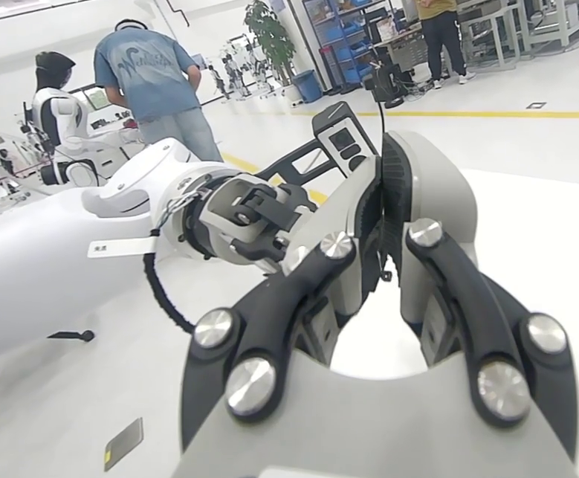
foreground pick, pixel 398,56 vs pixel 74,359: pixel 74,359
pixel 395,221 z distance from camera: 0.1 m
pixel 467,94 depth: 2.8 m
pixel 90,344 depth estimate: 2.4 m
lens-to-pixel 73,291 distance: 0.3 m
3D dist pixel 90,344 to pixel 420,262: 2.6 m
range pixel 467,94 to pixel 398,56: 1.1 m
